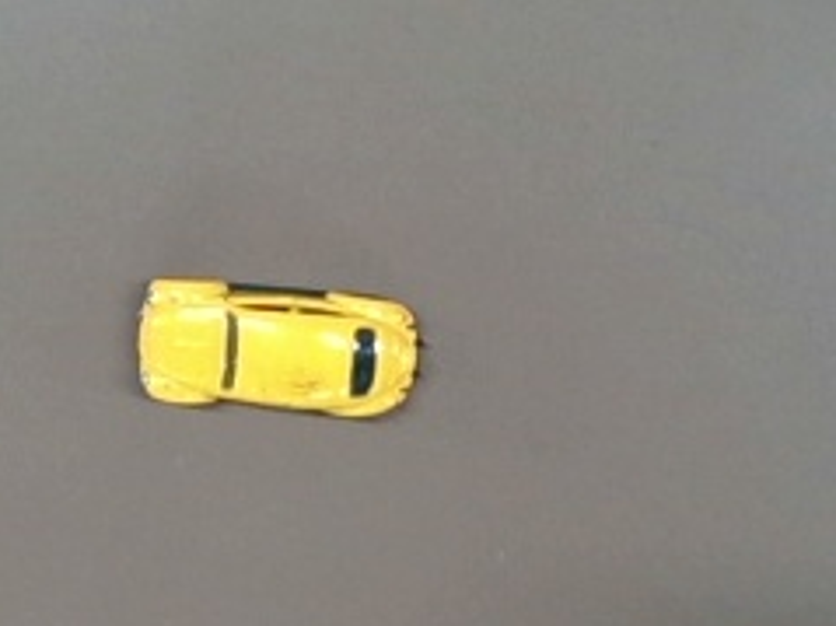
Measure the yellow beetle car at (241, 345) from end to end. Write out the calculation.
Real span: about 10.5 cm
Opposite edges: (143, 338), (418, 360)
Span in pixels = sqrt((418 - 143)^2 + (360 - 338)^2) = 276 px
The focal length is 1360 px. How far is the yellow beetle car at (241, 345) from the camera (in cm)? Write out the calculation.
Distance from the camera = focal length * real span / span in pixels = 1360 * 10.5 / 276 = 51.7 cm
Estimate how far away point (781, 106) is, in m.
0.504
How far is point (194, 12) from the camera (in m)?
0.510
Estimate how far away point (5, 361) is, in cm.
54.0
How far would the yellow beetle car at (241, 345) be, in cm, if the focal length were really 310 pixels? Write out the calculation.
Distance from the camera = focal length * real span / span in pixels = 310 * 10.5 / 276 = 11.8 cm
